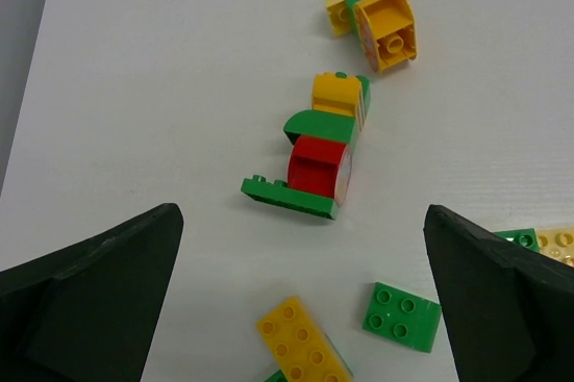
1. From fingertips to the yellow brick at pixel 304,351, what's the distance? Answer in inches. Round it. Answer in JSON.
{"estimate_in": 6}
2. Where's the green brick at pixel 399,312 relative to the claw, left or right? Answer in JSON.
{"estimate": "right"}
